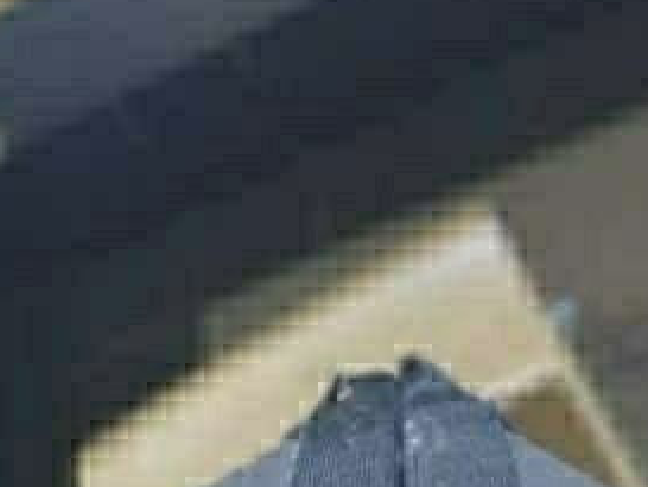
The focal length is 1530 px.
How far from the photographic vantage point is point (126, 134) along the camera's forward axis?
1.841 metres

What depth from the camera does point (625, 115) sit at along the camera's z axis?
1.690m

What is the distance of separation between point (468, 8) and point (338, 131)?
21.4cm

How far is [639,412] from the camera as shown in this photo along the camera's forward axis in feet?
4.876

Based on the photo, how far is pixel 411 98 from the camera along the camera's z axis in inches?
71.27

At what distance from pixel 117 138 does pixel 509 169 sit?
1.526 feet

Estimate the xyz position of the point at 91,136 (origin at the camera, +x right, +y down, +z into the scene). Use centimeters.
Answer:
(-27.0, -12.4, 183.5)

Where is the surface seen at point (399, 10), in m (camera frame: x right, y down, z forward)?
(0.086, -0.263, 1.756)

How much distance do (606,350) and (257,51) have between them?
54.6 cm

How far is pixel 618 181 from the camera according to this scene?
1649mm

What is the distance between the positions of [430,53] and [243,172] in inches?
10.54

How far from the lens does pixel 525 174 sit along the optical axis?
1.718m

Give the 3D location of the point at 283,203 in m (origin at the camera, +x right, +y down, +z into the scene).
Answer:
(-0.047, -0.047, 1.825)

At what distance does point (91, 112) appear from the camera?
182.2 centimetres

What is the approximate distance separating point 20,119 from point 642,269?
29.08 inches

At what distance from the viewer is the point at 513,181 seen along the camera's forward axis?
172.0 cm

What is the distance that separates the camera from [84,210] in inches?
75.26
